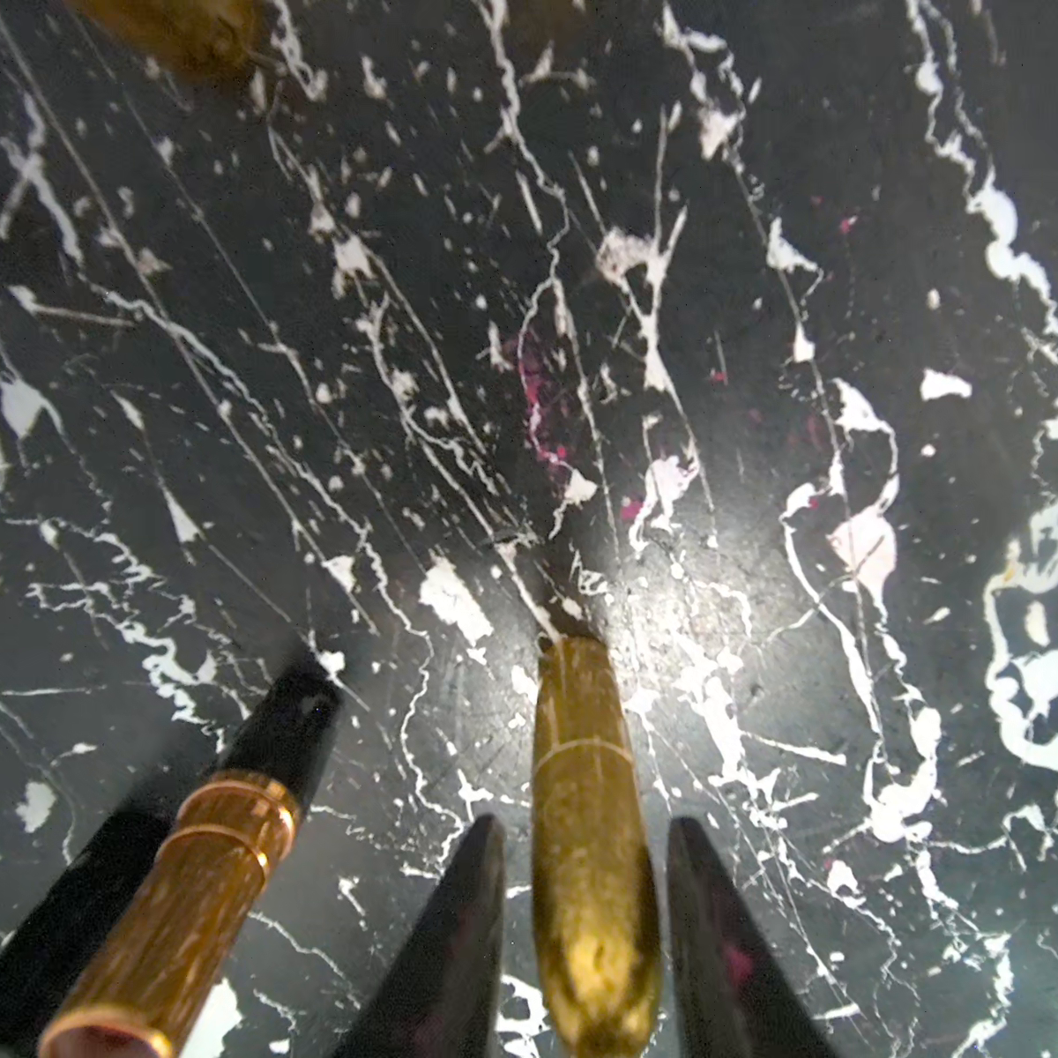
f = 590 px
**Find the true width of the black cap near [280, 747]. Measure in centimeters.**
1.7

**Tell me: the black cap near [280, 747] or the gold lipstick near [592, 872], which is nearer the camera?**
gold lipstick

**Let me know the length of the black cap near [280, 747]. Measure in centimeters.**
2.5

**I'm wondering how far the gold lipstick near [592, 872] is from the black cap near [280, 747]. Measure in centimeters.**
6.8

